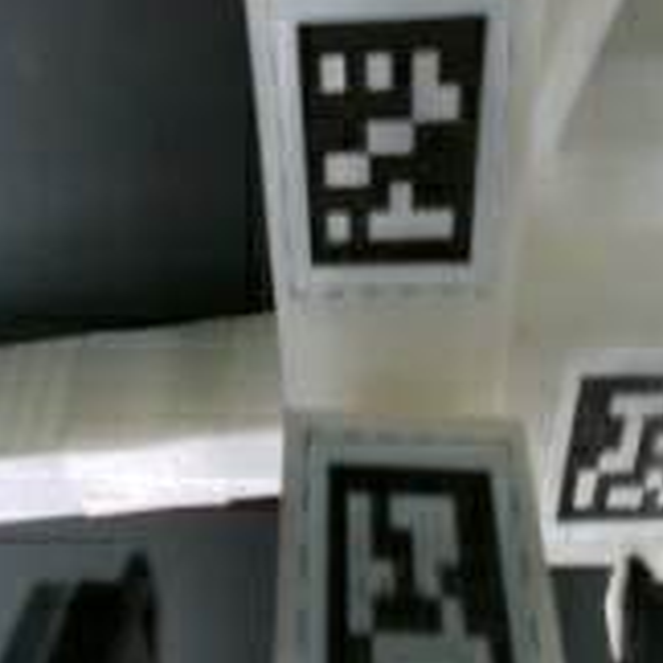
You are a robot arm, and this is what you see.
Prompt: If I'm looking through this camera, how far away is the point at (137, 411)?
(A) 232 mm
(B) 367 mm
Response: (A) 232 mm

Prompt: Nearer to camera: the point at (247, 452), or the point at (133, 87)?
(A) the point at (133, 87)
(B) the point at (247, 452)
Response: (A) the point at (133, 87)

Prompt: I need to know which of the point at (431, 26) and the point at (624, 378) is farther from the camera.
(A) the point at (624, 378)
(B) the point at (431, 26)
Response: (A) the point at (624, 378)

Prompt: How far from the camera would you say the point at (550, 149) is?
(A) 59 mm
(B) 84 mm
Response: (B) 84 mm

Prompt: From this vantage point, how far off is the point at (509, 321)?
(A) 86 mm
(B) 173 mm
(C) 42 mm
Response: (A) 86 mm

